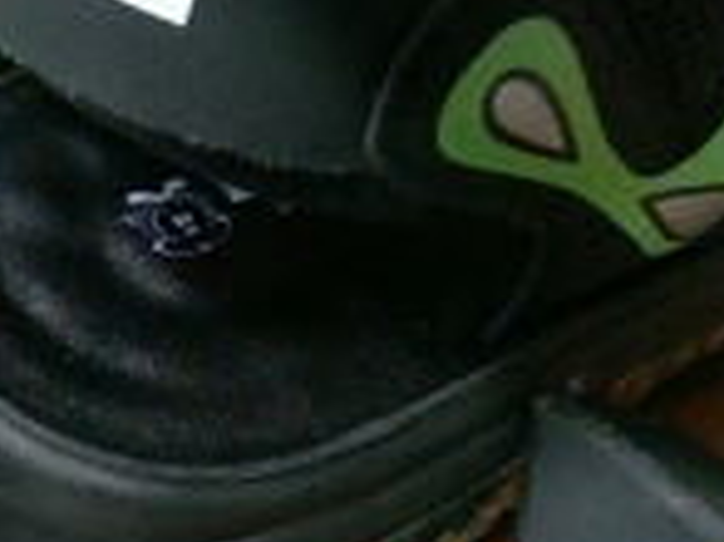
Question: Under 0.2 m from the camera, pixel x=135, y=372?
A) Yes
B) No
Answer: A

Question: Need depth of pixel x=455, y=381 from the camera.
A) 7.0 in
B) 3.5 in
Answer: B

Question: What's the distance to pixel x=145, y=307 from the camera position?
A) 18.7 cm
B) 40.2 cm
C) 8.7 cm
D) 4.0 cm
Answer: C

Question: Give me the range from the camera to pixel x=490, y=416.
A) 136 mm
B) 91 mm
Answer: B

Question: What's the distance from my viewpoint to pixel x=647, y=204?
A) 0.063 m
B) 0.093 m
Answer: B

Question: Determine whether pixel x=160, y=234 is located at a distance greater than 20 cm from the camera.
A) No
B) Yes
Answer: A

